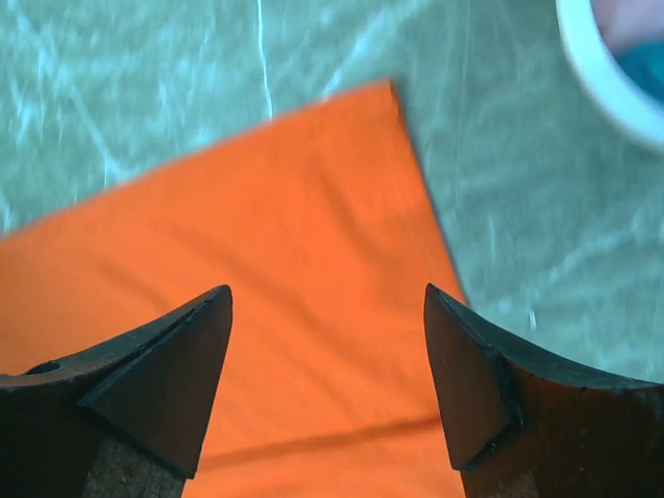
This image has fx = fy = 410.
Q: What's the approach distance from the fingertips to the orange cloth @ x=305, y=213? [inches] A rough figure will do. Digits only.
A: 4
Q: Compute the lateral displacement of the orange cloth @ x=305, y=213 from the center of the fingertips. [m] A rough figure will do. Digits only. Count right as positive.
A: -0.02
